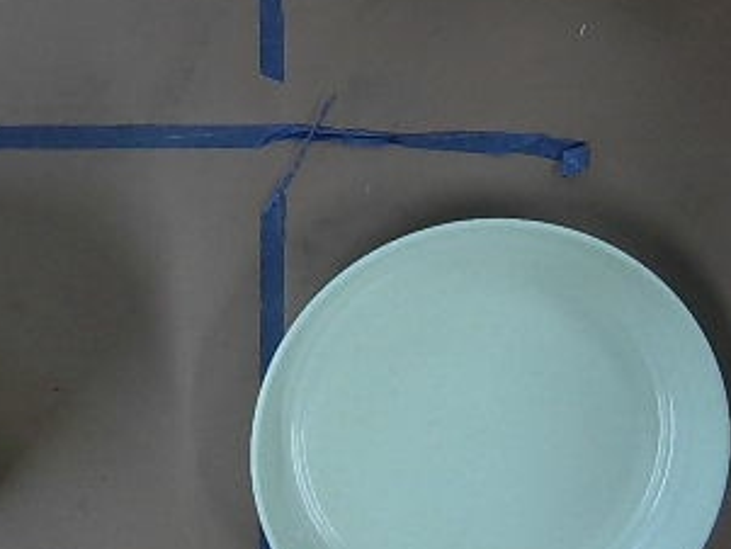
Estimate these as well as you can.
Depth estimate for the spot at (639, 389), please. 49.0 cm.
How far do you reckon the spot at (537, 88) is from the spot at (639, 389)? 13.6 cm.
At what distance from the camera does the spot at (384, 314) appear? 47.3 cm.
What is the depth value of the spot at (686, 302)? 49.4 cm.
